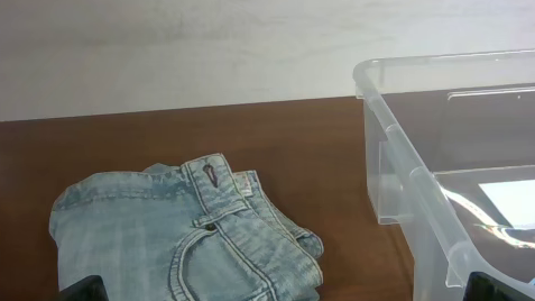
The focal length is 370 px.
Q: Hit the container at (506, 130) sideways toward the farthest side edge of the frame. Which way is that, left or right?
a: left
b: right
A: a
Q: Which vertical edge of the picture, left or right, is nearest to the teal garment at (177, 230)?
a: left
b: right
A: a
